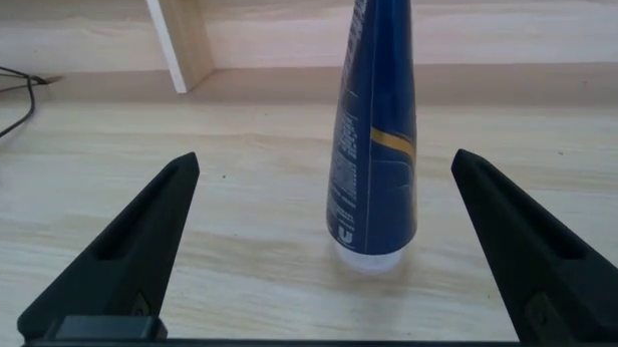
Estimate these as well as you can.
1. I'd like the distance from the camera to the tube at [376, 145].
137 mm
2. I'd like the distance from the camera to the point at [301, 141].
337 mm
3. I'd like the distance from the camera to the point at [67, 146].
394 mm
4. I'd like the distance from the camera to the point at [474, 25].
421 mm
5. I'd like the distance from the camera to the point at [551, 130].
323 mm
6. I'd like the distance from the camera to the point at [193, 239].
251 mm
